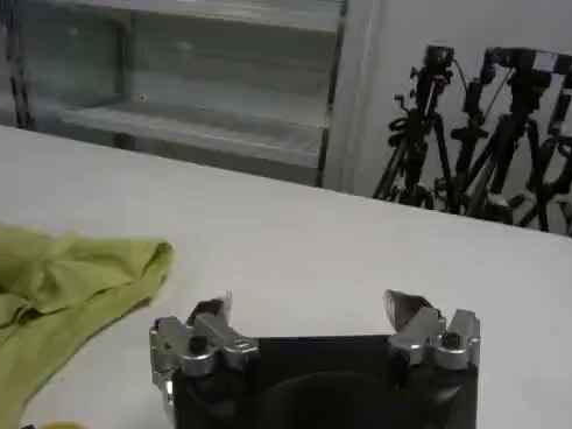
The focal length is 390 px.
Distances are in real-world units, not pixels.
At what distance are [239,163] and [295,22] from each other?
63.3 centimetres

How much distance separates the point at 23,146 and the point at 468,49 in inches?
56.36

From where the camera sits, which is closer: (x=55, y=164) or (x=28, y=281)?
(x=28, y=281)

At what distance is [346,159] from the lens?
63.31 inches

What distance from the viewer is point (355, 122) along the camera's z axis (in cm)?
156.1

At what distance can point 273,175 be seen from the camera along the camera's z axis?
151.5 cm

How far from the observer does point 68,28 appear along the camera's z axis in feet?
4.326

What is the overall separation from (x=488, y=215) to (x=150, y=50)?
1384 millimetres

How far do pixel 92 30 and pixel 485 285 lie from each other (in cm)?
153.9

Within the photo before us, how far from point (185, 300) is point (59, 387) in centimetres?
11.7

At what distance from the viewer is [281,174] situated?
150.5 centimetres

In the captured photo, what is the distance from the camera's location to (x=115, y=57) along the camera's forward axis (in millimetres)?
1550

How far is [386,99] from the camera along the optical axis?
1.504m

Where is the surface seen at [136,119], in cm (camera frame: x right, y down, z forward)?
(-49.8, -31.7, 131.8)

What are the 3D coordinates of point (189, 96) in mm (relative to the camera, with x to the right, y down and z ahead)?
(-384, -471, 1565)

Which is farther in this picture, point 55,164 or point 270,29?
point 270,29

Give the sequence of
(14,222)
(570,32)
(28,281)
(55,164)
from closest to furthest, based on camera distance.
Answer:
(28,281), (14,222), (55,164), (570,32)

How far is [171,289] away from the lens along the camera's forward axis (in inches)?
14.34

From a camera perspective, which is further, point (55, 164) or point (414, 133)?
point (414, 133)

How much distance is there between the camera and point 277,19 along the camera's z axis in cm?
102.6

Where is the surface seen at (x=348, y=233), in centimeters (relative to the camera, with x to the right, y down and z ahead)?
(8.4, 2.6, 51.2)

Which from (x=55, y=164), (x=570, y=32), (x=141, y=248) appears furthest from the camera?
(x=570, y=32)

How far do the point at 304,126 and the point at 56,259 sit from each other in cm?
119.4
